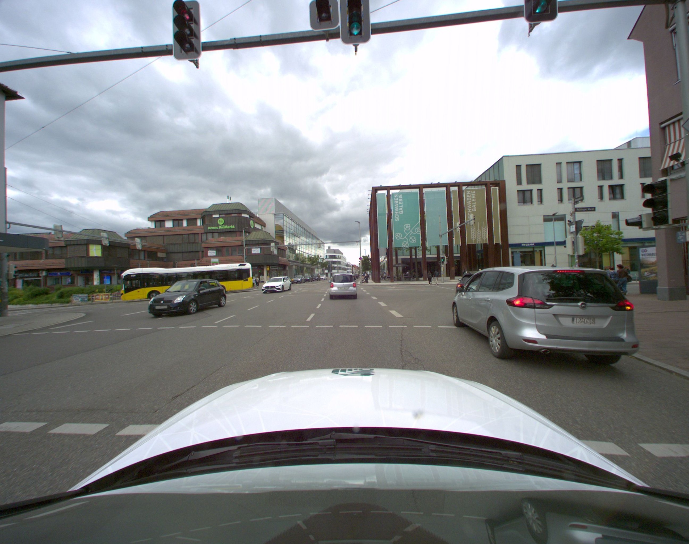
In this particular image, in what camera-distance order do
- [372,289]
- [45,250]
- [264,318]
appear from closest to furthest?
[264,318] < [45,250] < [372,289]

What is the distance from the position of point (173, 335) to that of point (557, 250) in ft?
144

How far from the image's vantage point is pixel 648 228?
4996mm

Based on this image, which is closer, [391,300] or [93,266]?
[391,300]

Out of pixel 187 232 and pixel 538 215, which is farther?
pixel 187 232

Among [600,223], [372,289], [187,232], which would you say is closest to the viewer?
[372,289]

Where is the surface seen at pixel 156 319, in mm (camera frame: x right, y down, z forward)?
(-7268, 1837, 9702)

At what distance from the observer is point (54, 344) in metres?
6.41

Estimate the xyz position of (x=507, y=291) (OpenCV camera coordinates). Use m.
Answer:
(2.73, 0.37, 4.46)

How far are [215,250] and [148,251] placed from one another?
13.1 m

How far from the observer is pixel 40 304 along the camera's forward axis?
3322 cm

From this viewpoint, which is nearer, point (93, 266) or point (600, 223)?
point (600, 223)

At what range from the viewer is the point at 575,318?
3875 millimetres

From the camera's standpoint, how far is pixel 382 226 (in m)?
34.6

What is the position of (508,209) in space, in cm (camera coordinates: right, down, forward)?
(2210, -828, 3577)

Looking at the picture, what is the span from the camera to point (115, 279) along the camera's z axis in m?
40.3

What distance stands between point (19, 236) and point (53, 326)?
5128 millimetres

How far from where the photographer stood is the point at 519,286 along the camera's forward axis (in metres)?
4.25

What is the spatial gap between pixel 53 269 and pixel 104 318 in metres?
41.9

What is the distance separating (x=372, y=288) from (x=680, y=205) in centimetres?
1811

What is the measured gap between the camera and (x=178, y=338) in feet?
20.5

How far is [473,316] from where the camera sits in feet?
19.5

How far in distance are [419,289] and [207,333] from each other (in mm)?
18187
